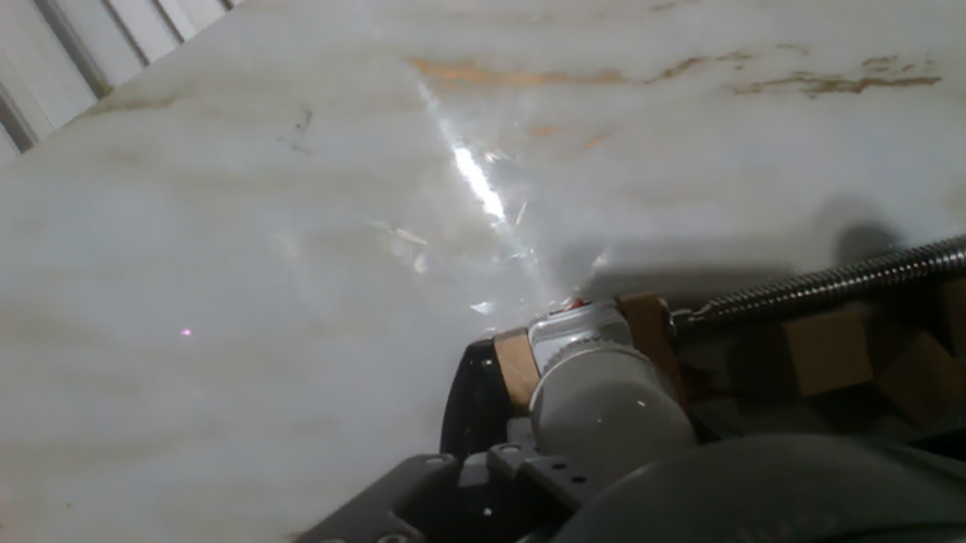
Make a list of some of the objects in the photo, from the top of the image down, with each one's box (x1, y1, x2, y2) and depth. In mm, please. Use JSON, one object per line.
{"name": "flexible metal hose", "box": [670, 235, 966, 338], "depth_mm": 281}
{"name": "brown wooden block", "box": [617, 293, 687, 409], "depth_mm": 280}
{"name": "brown wooden block", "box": [776, 309, 872, 397], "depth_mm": 276}
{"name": "brown wooden block", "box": [494, 329, 539, 413], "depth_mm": 282}
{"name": "brown wooden block", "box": [872, 329, 966, 428], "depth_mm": 275}

